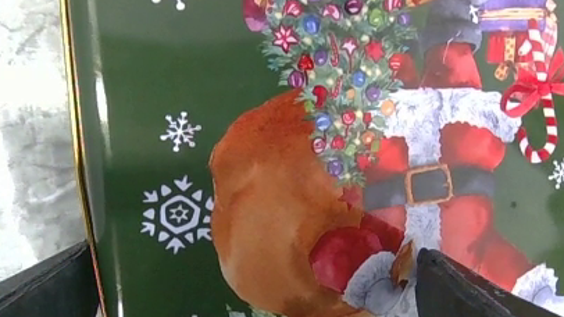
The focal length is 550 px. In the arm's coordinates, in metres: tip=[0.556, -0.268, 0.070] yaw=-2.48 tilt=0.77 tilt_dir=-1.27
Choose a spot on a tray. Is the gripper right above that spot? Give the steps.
Tray: pixel (314, 47)
Spot straight below the gripper: (258, 258)
Offset right in the image ≈ 0.010 m
Offset up in the image ≈ 0.055 m
Image right, in the arm's axes = (cos(yaw), sin(yaw)) = (cos(-2.48), sin(-2.48)) = (-0.789, -0.614)
Image up, in the arm's axes = (-sin(yaw), cos(yaw)) = (0.614, -0.789)
Move = offset right × image right + offset up × image up = 0.010 × (-0.789, -0.614) + 0.055 × (0.614, -0.789) = (0.026, -0.050) m
Target = tip + move = (0.556, -0.268) + (0.026, -0.050) = (0.582, -0.318) m
Length of the move = √(0.026² + (-0.050)²) = 0.056 m
Lined up (within 0.02 m)? 0.056 ≥ 0.02, so no
